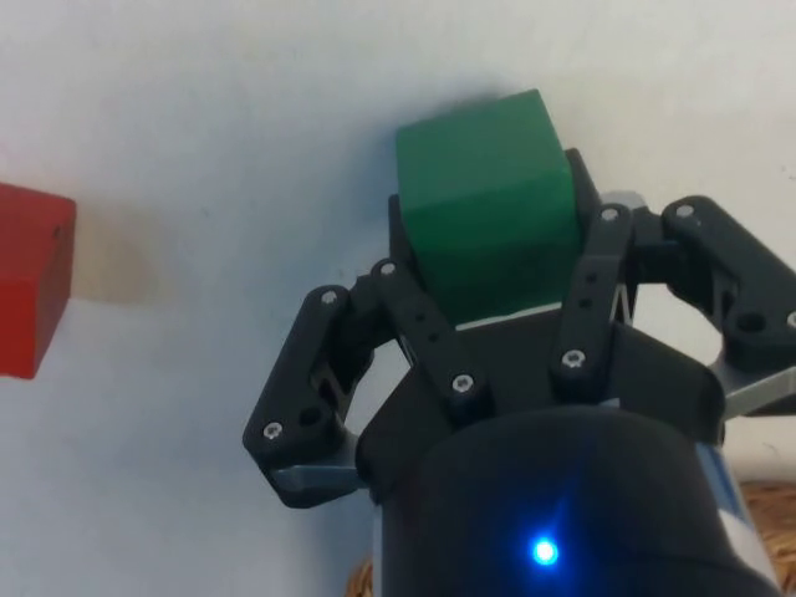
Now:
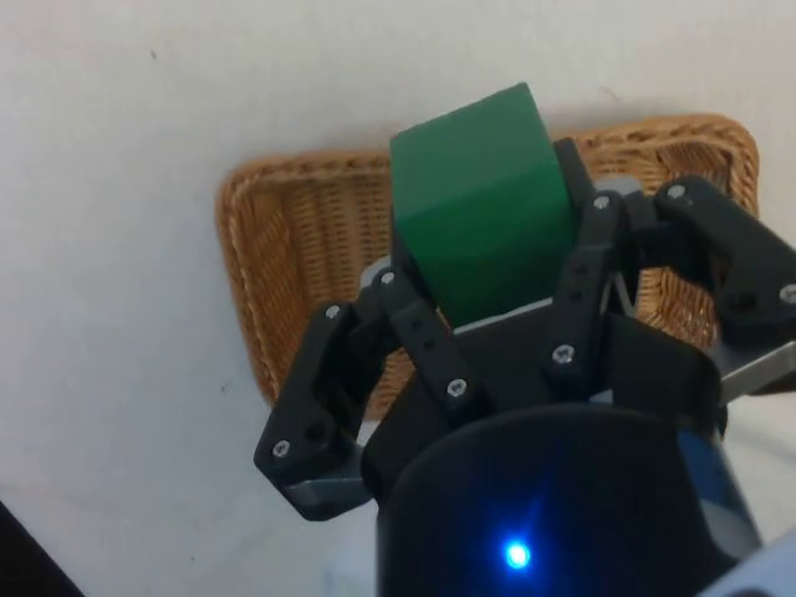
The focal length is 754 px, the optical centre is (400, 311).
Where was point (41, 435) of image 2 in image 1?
out of view
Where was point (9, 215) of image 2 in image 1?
[61, 508]
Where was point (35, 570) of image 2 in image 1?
out of view
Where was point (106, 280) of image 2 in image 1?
[164, 565]
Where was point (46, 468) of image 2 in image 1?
out of view
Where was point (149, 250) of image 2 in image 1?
[224, 543]
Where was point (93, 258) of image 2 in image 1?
[155, 546]
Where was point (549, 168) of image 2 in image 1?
moved
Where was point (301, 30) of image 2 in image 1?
hidden
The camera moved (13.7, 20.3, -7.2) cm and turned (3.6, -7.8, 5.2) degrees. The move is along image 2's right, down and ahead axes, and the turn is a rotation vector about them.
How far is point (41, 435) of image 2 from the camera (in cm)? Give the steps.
In image 1: out of view, so can't triangulate
Estimated depth: about 59.6 cm
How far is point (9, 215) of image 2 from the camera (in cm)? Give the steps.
In image 1: (61, 508)
Lens distortion: small
Corrected for the turn = (61, 508) rotated by (-3.6, 7.8, -5.2) degrees = (193, 573)
Parallax in y = 573 - 215 = 358 px
Pixels from centre = 573 - 311 = 262 px
Depth = (focal length * move down - pixels from centre * move ahead) / parallax = (754 * 20.3 - 262 * (-7.2)) / 358 = (15306.2 - (-1886.4)) / 358 = 17192.6 / 358 = 48.0 cm
